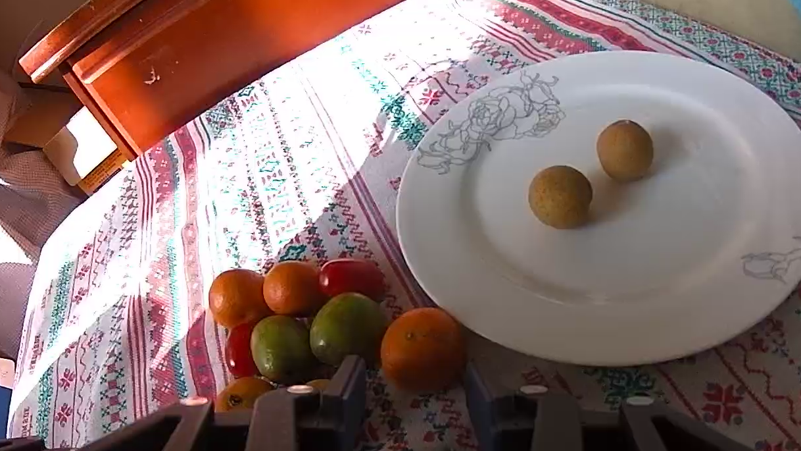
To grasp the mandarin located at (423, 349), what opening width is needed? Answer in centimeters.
I'd say 3.2 centimeters.
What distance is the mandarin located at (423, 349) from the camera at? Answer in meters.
I'd say 0.169 meters.
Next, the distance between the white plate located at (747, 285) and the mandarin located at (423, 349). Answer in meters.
About 0.120 meters.
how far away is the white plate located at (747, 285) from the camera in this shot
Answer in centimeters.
Close to 14.4 centimeters.
